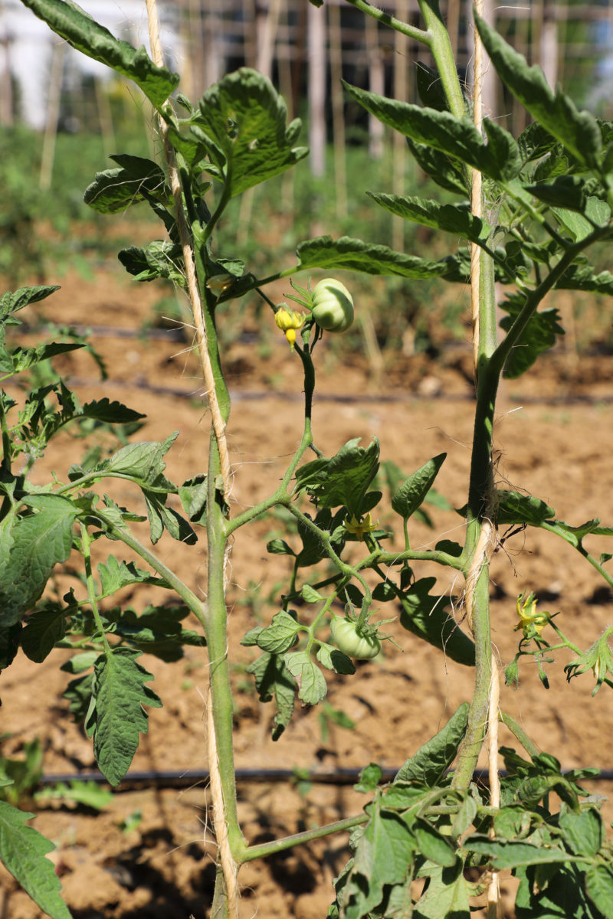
- What is the depth value of the hairy green stem at pixel [221, 648]?
- About 68.9 cm
- What is the depth value of the serrated leaf at pixel [446, 134]?
- About 56.1 cm
- What is the depth value of the spot at [5, 556]?
- About 64.7 cm
- What is the depth value of the spot at [426, 777]?
- About 66.2 cm
- What is the depth value of the spot at [215, 511]?
- About 69.0 cm
- What is the depth value of the spot at [160, 268]?
- About 68.1 cm
